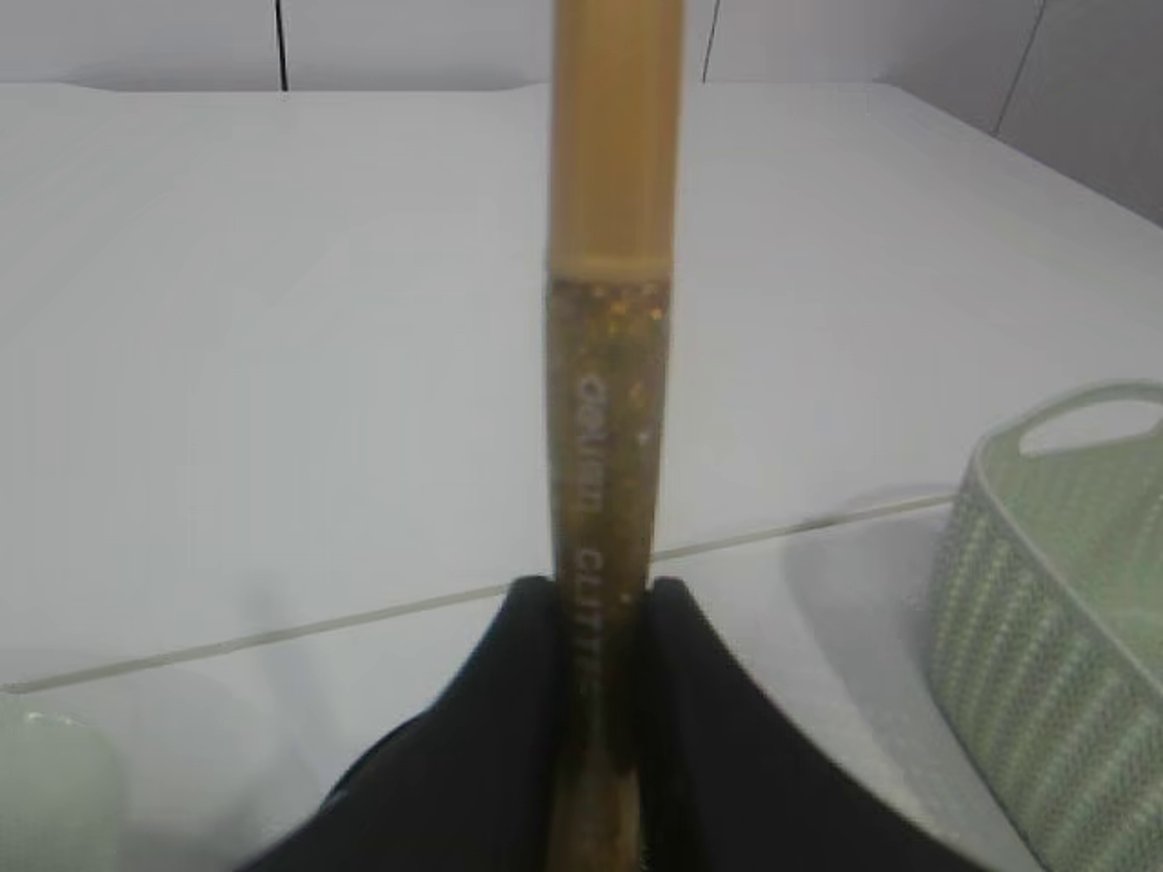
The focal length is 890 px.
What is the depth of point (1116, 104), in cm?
109.6
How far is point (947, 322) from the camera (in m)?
0.545
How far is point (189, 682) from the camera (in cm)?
29.1
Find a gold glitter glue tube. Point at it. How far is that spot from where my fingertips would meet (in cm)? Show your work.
Where the fingertips would meet: at (598, 642), depth ~ 12.0 cm
Gold glitter glue tube: at (620, 46), depth ~ 8.7 cm
Forward = object depth - fingertip depth = 8.7 - 12.0 = -3.3 cm
Right of the fingertips ~ 0.1 cm
Down from the fingertips ~ -6.7 cm
Total distance = sqrt(forward**2 + right**2 + down**2) = sqrt((-3.3)**2 + 0.1**2 + (-6.7)**2) = 7.5 cm
